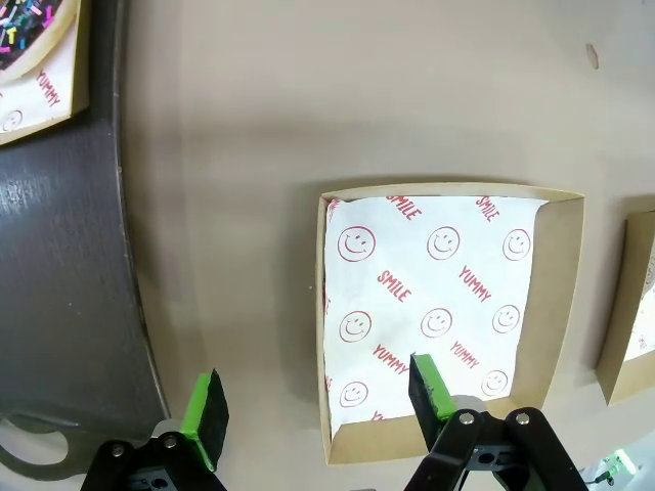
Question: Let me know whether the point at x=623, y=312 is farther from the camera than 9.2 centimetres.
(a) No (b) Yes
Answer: b

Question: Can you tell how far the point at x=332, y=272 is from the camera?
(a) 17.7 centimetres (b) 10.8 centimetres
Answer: a

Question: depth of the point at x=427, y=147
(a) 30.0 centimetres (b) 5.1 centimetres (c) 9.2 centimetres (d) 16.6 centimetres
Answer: d

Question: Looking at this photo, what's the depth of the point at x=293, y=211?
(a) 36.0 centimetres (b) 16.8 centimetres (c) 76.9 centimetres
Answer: b

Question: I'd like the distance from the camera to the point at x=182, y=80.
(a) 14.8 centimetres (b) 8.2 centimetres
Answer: a

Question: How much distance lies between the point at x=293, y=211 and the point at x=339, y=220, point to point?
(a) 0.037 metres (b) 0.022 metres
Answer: b

